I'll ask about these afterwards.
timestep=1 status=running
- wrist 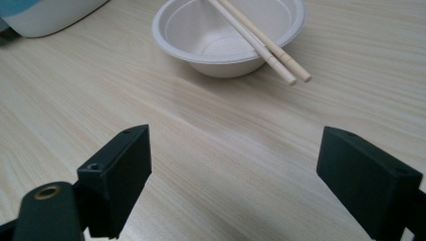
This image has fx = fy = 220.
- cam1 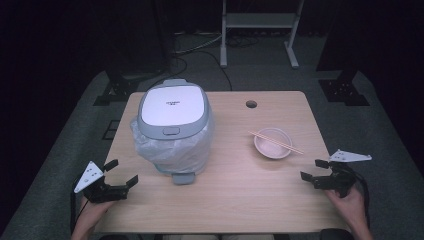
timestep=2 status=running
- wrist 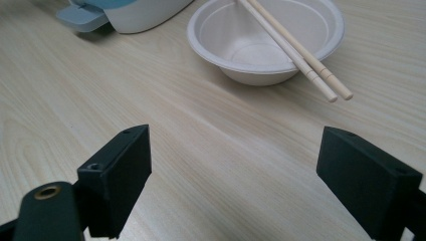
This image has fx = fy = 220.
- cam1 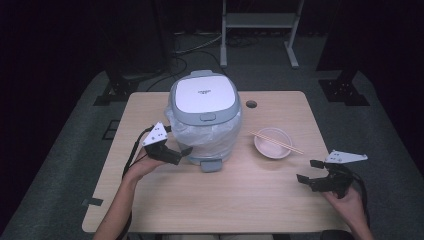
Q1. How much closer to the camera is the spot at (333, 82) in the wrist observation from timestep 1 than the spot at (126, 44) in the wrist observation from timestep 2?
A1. 8.6 centimeters

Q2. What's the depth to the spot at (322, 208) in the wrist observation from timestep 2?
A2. 13.6 centimeters

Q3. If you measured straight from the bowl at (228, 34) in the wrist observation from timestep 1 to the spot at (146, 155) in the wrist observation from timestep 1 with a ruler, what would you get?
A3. 19.2 centimeters

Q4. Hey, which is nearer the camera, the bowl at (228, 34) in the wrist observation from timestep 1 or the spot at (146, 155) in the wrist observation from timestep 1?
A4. The spot at (146, 155) in the wrist observation from timestep 1

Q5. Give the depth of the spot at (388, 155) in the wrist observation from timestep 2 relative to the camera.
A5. 6.9 centimeters

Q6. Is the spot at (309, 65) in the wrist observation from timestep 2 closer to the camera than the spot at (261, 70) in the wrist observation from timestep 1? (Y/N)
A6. Y

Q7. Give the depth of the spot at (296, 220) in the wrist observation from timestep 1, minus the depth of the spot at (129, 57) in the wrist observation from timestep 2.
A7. -12.7 centimeters

